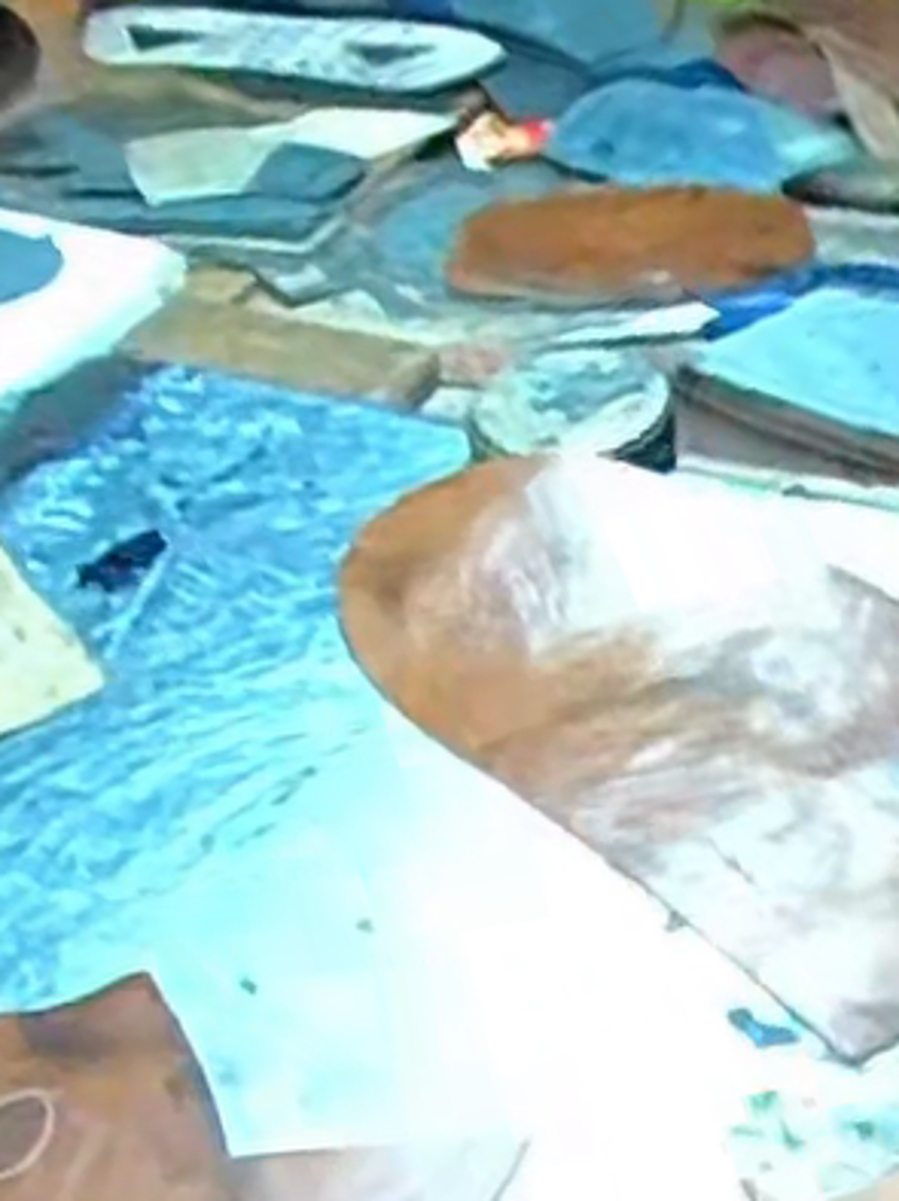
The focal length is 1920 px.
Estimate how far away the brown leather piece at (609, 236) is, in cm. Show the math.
Opposite edges: (452, 245), (815, 243)
Physical size: about 17.5 cm
Size in the image = sqrt((815 - 452)^2 + (245 - 243)^2) = 363 px
Distance from the camera = focal length * physical size / size in the image = 1920 * 17.5 / 363 = 92.6 cm
